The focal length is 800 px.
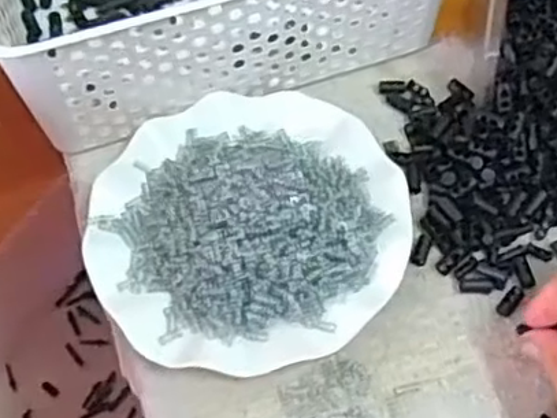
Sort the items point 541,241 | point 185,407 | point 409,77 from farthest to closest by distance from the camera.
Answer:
point 409,77 > point 541,241 > point 185,407

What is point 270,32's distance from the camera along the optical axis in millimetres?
481

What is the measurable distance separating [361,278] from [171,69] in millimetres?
169

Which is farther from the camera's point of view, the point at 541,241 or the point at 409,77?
the point at 409,77

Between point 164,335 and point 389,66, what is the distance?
0.247 metres

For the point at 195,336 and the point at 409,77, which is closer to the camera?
the point at 195,336

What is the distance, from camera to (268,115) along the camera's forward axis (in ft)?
1.680

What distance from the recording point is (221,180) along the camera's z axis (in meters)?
0.453

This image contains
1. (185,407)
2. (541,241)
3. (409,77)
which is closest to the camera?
(185,407)

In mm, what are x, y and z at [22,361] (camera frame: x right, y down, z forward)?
(-296, 176, 967)

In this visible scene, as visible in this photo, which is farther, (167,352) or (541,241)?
(541,241)

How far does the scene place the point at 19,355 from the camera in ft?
3.170

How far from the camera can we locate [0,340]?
37.48 inches

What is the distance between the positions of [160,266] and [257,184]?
0.241ft

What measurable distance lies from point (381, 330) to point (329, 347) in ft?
0.112

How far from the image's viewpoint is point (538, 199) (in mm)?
470

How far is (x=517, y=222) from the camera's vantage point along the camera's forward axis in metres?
0.471

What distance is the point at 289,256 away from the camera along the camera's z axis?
441 millimetres

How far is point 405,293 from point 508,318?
6.0 cm

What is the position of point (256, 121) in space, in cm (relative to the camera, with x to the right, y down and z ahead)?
(-1.3, -5.7, 51.4)

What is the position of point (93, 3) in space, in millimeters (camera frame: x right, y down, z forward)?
(-134, -150, 587)

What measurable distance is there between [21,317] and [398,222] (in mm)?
628

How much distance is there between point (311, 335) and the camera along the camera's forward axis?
436mm
